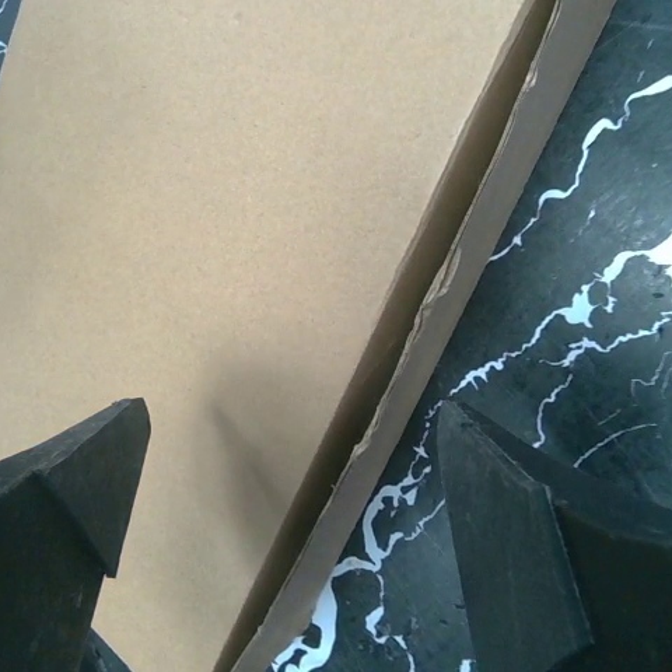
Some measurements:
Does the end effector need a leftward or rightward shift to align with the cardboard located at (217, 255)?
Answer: left
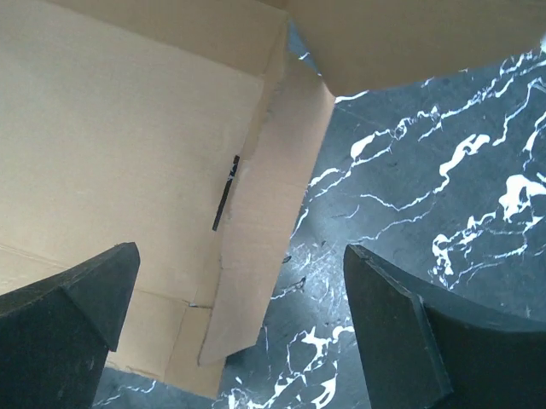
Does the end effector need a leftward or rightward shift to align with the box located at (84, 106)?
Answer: left
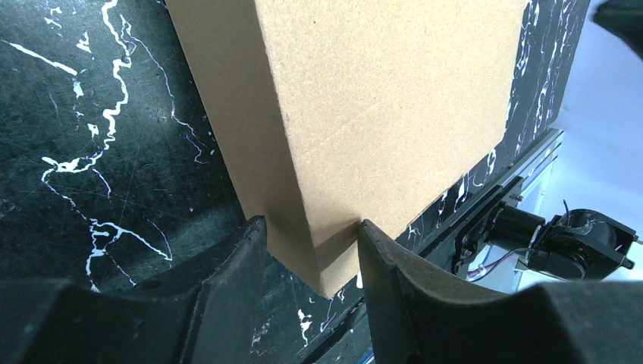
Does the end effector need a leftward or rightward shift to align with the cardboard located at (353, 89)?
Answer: right
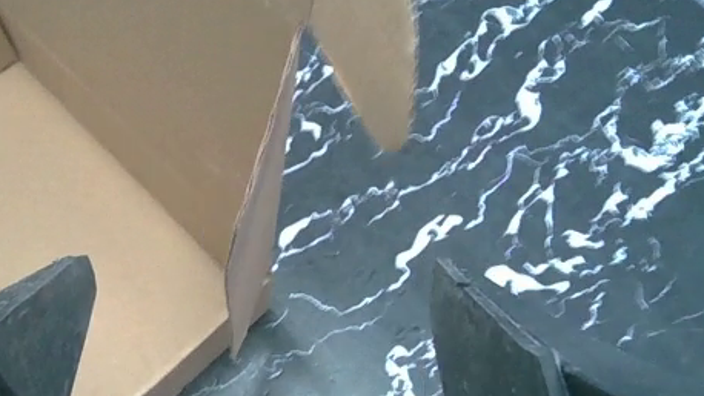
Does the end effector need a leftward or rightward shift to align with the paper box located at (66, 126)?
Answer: left
